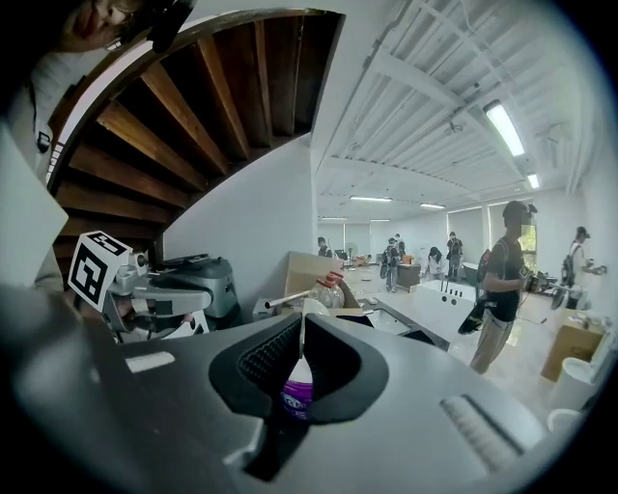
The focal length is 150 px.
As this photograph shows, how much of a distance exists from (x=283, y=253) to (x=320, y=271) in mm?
423

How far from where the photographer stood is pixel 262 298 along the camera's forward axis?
1.321m

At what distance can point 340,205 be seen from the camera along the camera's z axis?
410.2 cm

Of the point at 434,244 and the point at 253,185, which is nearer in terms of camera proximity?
the point at 253,185

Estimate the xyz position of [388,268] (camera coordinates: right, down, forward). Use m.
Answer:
(2.427, 0.808, 3.917)

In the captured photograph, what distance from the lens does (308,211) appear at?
5.121 feet

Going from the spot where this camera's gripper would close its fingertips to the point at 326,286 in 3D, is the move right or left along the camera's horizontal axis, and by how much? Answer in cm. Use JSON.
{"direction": "right", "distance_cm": 13.1}

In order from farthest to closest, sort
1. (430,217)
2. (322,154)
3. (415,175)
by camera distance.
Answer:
(430,217) > (415,175) > (322,154)

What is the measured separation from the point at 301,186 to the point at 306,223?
1.329ft

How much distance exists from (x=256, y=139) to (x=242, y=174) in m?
0.376

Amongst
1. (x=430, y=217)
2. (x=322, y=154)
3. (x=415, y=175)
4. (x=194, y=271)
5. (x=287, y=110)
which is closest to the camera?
(x=194, y=271)

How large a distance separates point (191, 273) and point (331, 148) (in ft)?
6.260

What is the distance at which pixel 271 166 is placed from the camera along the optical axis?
4.698 ft

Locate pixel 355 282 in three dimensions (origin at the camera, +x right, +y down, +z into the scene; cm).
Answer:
(163.0, 134.3, 454.3)

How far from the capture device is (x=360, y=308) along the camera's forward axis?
0.874 m

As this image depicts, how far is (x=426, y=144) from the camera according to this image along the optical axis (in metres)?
1.479

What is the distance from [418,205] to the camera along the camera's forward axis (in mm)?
3803

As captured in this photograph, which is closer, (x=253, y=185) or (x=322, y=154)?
(x=253, y=185)

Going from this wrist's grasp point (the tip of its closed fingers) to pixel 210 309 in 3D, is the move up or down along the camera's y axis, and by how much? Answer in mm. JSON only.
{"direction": "down", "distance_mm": 417}

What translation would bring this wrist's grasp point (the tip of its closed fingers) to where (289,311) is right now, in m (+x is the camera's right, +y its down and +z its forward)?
(-0.089, 0.350, 0.683)

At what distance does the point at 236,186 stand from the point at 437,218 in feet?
18.114

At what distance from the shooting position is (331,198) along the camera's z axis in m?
3.887

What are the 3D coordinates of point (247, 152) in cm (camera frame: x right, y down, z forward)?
(-57.4, -87.3, 125.9)

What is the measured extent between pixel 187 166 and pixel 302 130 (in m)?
1.219

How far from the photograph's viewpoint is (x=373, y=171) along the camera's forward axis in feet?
7.453

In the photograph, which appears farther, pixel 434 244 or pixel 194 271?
pixel 434 244

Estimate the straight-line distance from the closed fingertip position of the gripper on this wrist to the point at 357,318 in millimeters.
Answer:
640
